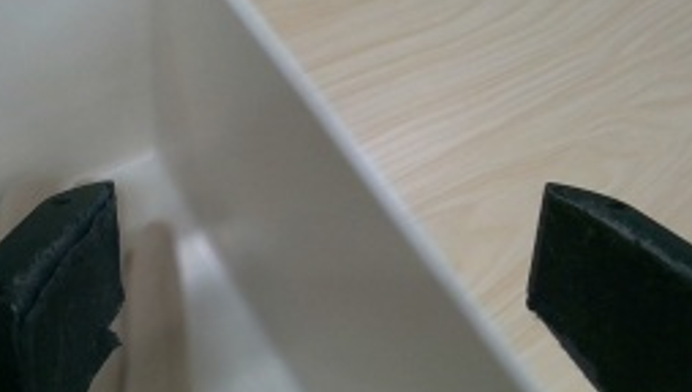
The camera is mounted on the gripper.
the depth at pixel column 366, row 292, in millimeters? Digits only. 186
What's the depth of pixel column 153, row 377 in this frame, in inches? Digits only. 9.3
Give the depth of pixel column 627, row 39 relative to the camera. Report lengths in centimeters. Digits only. 41.7
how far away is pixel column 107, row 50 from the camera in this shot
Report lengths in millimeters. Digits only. 217
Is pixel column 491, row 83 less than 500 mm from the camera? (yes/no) Yes
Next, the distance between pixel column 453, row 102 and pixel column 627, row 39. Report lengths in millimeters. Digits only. 152
